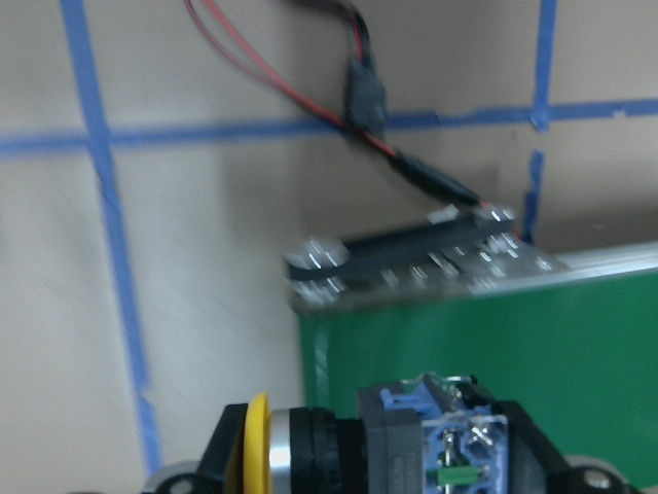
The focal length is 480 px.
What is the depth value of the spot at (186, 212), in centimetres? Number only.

25.6

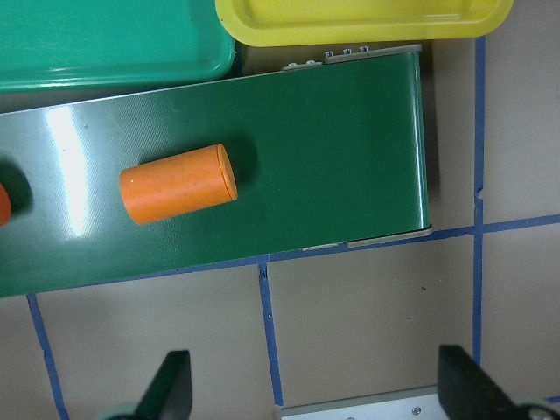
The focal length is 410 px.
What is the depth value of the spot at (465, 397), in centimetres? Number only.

12.4

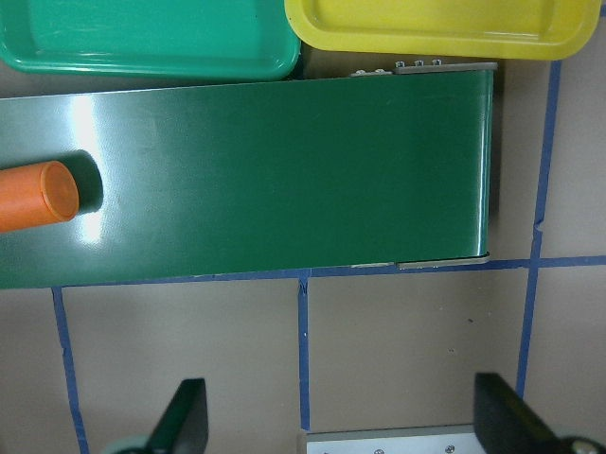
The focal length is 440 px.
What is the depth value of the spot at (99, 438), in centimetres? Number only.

48.1

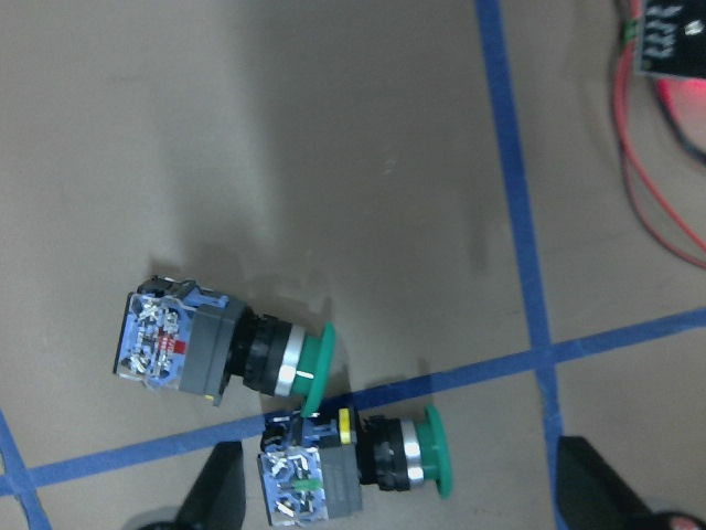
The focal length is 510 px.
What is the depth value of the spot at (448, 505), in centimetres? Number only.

25.3

